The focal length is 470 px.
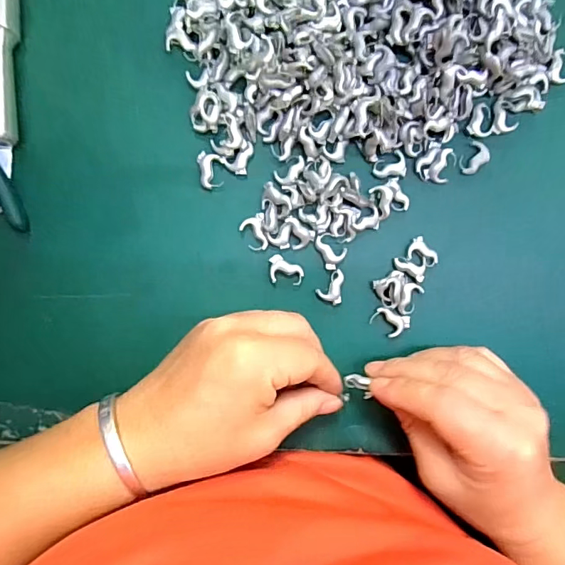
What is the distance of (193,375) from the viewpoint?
21.7 cm

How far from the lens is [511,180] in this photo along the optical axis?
292 mm

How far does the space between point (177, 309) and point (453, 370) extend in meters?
0.164

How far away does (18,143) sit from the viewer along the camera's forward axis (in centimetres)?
29.0

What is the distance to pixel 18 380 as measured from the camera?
0.295m

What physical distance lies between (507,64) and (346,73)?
95 mm

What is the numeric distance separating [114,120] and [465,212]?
0.712ft

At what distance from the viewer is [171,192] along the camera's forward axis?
0.291 meters

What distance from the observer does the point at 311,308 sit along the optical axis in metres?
0.289

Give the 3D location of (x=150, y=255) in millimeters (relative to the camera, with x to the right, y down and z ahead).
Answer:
(-78, -15, 292)

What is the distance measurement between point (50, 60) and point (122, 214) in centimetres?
9.4

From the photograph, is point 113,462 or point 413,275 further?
point 413,275

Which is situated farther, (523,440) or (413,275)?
(413,275)

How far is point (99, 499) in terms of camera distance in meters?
0.208

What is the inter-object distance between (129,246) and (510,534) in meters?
0.267

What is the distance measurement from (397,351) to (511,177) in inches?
5.11

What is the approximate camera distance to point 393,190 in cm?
28.4

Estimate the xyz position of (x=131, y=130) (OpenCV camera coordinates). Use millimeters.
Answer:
(-87, -88, 292)

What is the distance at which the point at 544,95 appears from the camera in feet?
0.950

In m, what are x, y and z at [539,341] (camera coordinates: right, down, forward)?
(0.166, 0.038, 0.292)

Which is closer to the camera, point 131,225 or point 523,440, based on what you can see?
point 523,440
